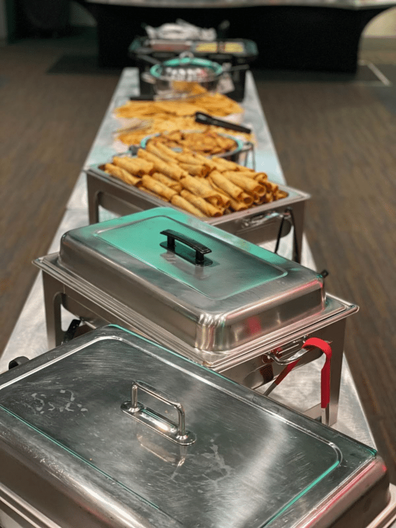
Find the depth of the chafing dish located at [196, 294]. (in m) Reply in plain English.
Maybe 1.70 m.
Find the depth of the black serving tongs located at [219, 122]. (in m) Reply in plain English.
Maybe 2.98 m.
Find the depth of the tray of rolled tacos. (in m) Reply in plain English.
Maybe 2.35 m.
Find the depth of the spot at pixel [48, 221]. (in m) Reply in plain English.
Maybe 4.16 m.
Find the depth of the spot at pixel [226, 366]. (in m) Reply in plain English.
Maybe 1.67 m.
Find the depth of the spot at pixel [134, 133]. (in m) Reply in plain English.
Maybe 3.31 m.
Distance of the tray of rolled tacos located at [196, 191] relative to the spot at pixel [48, 221]? (in m) Reply in plain English.
Around 1.91 m, point to point.
